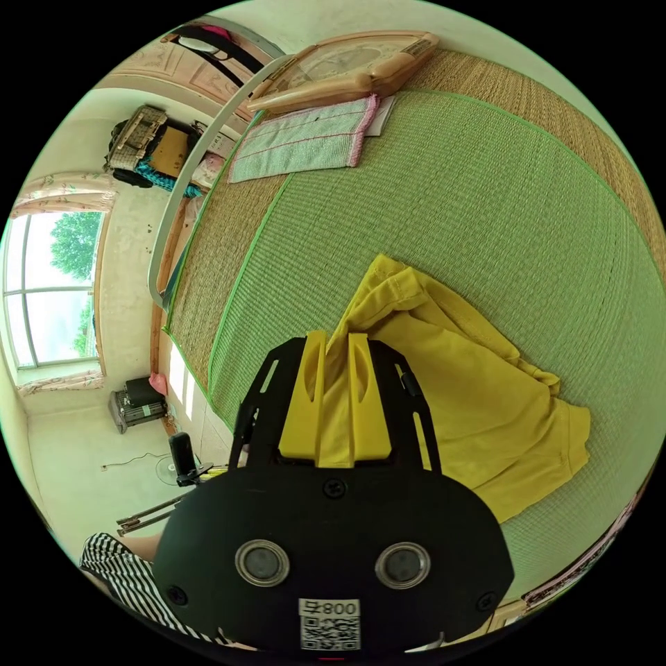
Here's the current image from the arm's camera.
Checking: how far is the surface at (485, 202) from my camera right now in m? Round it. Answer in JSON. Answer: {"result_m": 0.17}
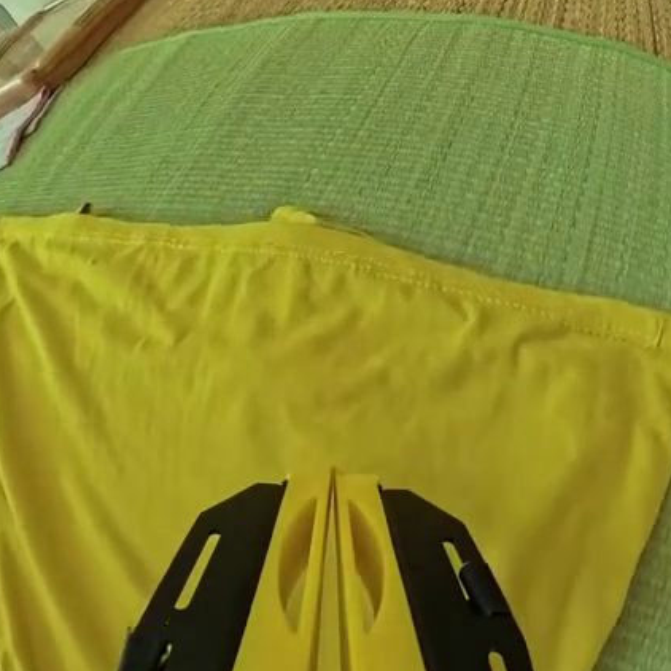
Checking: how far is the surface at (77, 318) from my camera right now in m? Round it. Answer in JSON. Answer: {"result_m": 0.42}
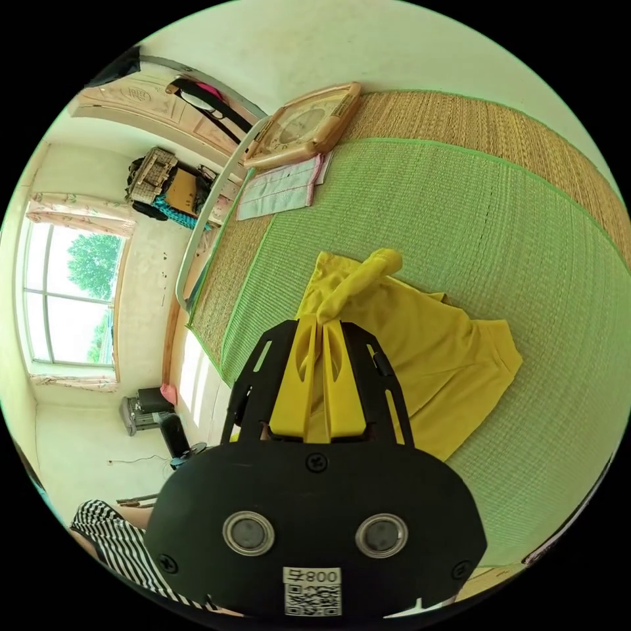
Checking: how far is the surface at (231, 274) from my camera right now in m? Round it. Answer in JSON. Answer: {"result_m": 0.66}
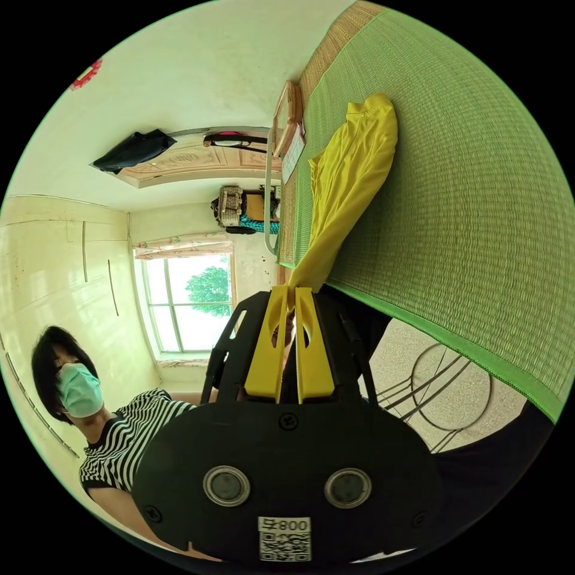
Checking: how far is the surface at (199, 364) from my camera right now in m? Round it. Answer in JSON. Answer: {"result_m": 3.86}
